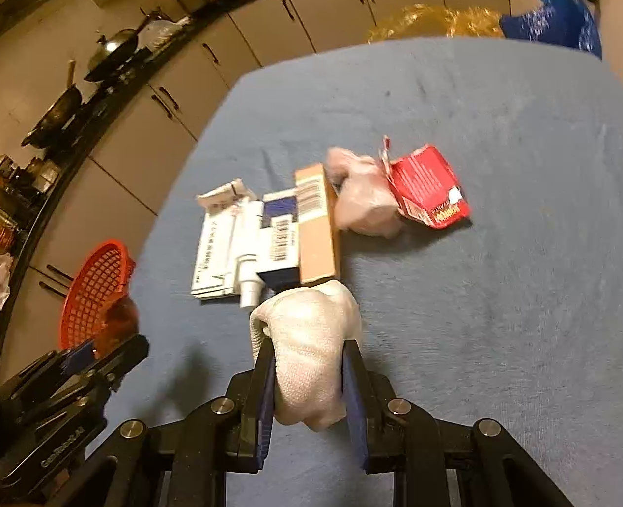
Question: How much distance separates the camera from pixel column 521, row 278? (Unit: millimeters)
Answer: Approximately 184 mm.

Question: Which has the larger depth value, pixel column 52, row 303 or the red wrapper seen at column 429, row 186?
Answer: Pixel column 52, row 303 is the farther one.

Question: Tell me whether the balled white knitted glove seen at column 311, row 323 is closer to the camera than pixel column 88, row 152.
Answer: Yes.

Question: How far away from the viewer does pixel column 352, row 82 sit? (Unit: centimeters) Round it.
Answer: 38 cm or so.

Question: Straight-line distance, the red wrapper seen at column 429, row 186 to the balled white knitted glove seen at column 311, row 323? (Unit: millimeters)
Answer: It's about 176 mm.

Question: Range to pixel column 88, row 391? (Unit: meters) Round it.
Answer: The camera is 0.12 m from pixel column 88, row 391.

